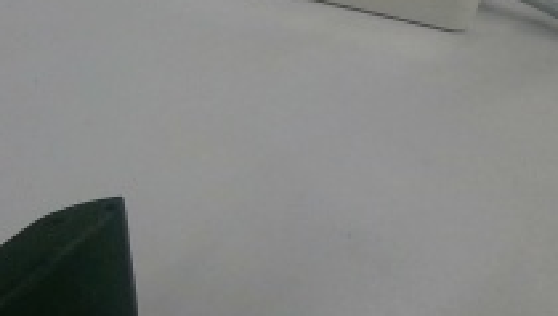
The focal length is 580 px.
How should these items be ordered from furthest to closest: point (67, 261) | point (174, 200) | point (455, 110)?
1. point (455, 110)
2. point (174, 200)
3. point (67, 261)

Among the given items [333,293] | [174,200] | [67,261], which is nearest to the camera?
[67,261]

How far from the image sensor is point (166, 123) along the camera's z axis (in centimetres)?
22.2

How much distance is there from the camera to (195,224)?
189 millimetres

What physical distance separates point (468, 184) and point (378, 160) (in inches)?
1.42

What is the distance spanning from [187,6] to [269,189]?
119 mm

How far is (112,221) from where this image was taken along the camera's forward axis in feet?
0.280

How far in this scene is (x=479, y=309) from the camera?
175mm

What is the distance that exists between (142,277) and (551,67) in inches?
8.85

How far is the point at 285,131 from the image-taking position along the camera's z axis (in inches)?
8.88

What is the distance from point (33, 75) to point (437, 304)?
0.171 metres

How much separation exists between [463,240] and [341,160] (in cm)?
5.4

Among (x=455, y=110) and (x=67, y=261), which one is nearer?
(x=67, y=261)

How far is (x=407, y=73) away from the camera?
264 mm

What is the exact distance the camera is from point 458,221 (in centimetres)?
20.1

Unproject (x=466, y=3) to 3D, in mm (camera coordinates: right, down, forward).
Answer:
(94, -78, 283)

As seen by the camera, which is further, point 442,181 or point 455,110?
point 455,110

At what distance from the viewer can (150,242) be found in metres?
0.182

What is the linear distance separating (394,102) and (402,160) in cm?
3.6

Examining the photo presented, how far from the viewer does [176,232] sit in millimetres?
186

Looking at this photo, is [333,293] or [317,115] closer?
[333,293]

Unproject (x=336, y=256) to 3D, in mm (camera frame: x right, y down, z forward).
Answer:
(19, 32, 185)

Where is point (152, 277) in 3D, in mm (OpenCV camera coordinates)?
(-36, 35, 174)
